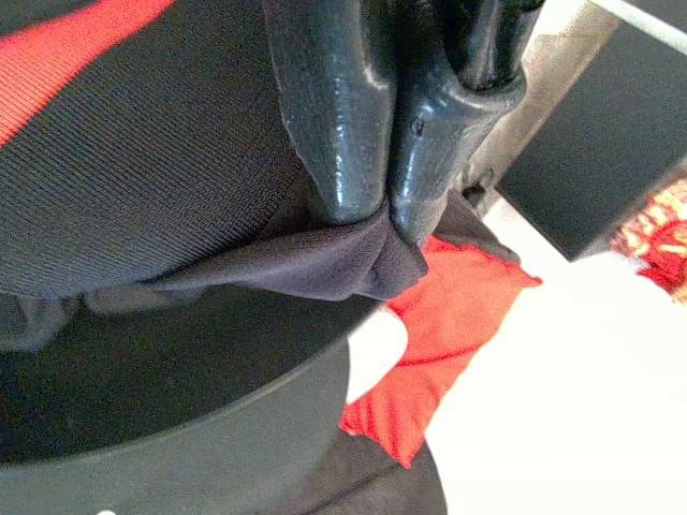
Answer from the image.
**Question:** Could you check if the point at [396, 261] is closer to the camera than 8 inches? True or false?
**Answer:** True.

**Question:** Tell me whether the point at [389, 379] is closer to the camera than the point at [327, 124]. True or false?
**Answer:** False.

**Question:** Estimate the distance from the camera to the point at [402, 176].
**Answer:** About 2.8 inches.

